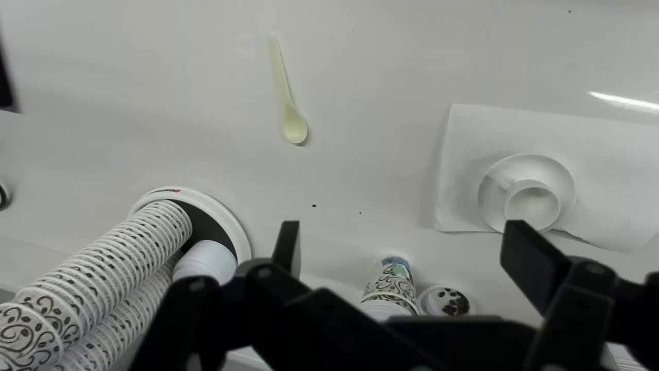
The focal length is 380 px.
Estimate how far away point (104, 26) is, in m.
0.549
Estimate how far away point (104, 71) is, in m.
0.581
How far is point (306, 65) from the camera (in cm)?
50.5
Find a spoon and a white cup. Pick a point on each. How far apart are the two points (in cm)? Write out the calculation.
Spoon: pixel (296, 130), depth ≈ 54.5 cm
White cup: pixel (209, 259), depth ≈ 59.9 cm
Gap in the image plane ≈ 24.3 cm
Depth gap = 59.9 − 54.5 = 5.4 cm
Distance = √(gap in the image plane² + depth gap²) = √(24.3² + 5.4²) = 24.9 cm
